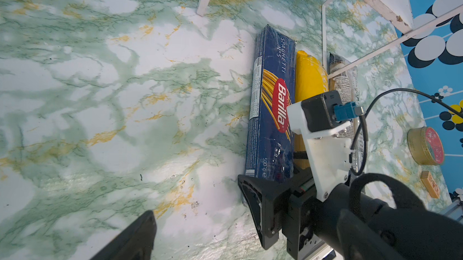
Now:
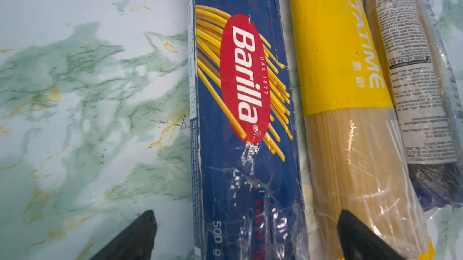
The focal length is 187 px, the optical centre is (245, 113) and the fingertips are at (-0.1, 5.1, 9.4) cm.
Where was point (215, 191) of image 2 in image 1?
[265, 146]
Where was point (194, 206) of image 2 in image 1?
[251, 153]
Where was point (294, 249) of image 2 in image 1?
[290, 176]
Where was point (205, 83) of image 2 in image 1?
[265, 104]
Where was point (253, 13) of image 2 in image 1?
[285, 78]
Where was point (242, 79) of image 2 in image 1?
[280, 106]
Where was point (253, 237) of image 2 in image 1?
[277, 167]
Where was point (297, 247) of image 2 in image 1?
[292, 176]
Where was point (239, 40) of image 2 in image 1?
[280, 89]
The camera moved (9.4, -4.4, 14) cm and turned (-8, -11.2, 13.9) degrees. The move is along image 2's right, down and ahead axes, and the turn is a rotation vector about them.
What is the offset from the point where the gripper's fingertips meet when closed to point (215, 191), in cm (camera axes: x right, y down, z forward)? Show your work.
Same point in image 1: (265, 146)
Lens distortion: small
Without the rotation = (265, 146) rotated by (8, 11.2, -13.9) degrees = (307, 110)
Disparity in x = 307 - 215 = 92 px
Pixels from centre = 307 - 245 = 62 px
Depth = (focal length * move right - pixels from centre * move ahead) / disparity = (187 * 9.4 - 62 * 14) / 92 = (1757.8 - 868) / 92 = 889.8 / 92 = 9.7 cm
Right of the camera: about -1.6 cm
Down from the camera: about 3.8 cm
Offset = (right, down, depth) - fingertips = (-1.6, 3.8, 9.7) - (-0.1, 5.1, 9.4) = (-1.5, -1.3, 0.3) cm
Between the fingers? maybe
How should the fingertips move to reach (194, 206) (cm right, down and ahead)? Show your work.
Same point in image 1: (251, 153)
Lens distortion: small
Without the rotation = (251, 153) rotated by (8, 11.2, -13.9) degrees = (294, 120)
Disparity in x = 294 - 194 = 100 px
Pixels from centre = 294 - 245 = 49 px
Depth = (focal length * move right - pixels from centre * move ahead) / disparity = (187 * 9.4 - 49 * 14) / 100 = (1757.8 - 686) / 100 = 1071.8 / 100 = 10.7 cm
Right of the camera: about -2.9 cm
Down from the camera: about 5.0 cm
Offset = (right, down, depth) - fingertips = (-2.9, 5.0, 10.7) - (-0.1, 5.1, 9.4) = (-2.8, -0.1, 1.3) cm
Between the fingers? maybe
